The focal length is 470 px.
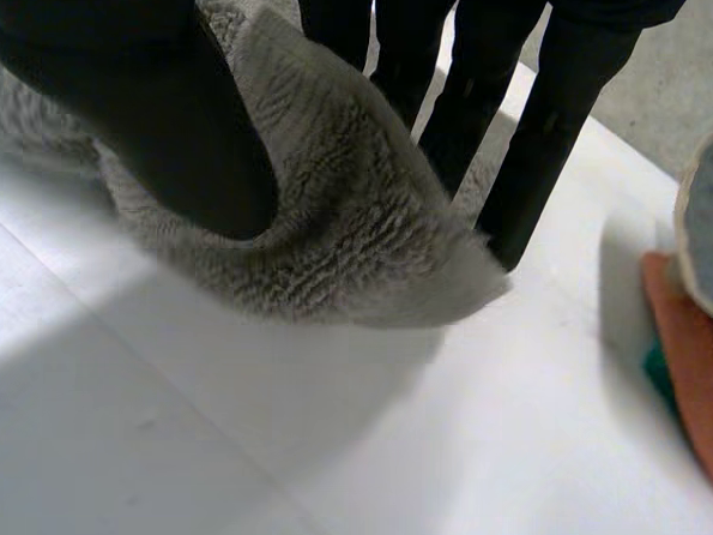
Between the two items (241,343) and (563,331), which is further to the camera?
(563,331)

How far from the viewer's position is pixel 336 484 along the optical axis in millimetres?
116

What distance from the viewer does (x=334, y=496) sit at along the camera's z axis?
0.11 m

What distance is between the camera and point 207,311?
0.13m

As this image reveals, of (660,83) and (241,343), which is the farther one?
(660,83)

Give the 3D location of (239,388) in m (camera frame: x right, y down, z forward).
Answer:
(-0.030, 0.031, 0.120)

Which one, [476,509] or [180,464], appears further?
[476,509]

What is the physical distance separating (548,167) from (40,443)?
0.14 metres

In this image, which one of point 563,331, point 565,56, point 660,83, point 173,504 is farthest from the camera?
point 660,83

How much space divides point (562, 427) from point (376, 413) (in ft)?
0.24

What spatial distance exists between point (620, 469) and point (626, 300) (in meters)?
0.11

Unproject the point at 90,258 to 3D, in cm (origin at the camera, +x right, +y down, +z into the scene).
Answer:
(-7.1, -0.2, 12.3)

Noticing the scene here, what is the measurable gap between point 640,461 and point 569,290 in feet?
0.27

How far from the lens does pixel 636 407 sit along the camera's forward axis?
19.4 centimetres

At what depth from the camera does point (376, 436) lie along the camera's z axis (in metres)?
0.13

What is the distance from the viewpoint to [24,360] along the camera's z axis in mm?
102

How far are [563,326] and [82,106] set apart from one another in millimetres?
199

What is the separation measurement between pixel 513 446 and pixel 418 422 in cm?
3.5

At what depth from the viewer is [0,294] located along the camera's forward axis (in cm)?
10.8

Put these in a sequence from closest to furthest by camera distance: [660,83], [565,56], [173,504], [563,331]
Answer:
[173,504], [565,56], [563,331], [660,83]

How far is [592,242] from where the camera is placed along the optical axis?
11.07 inches

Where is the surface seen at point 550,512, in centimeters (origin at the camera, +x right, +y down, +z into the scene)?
(5.8, 7.3, 14.2)

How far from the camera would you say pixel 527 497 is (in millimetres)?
142
